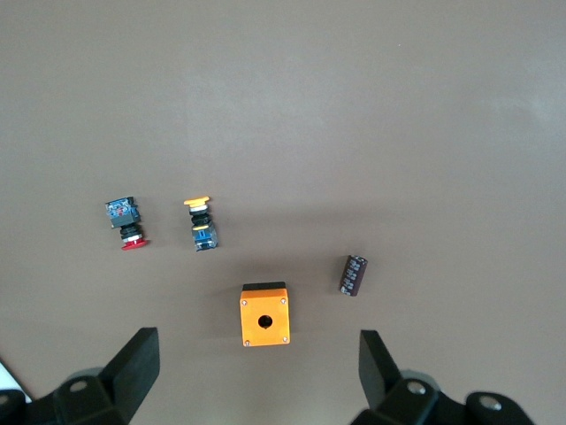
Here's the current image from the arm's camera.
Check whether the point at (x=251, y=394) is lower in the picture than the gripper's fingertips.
yes
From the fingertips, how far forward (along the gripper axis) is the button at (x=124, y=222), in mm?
approx. 358 mm
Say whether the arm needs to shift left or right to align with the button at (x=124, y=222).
left
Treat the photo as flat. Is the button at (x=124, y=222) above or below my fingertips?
above
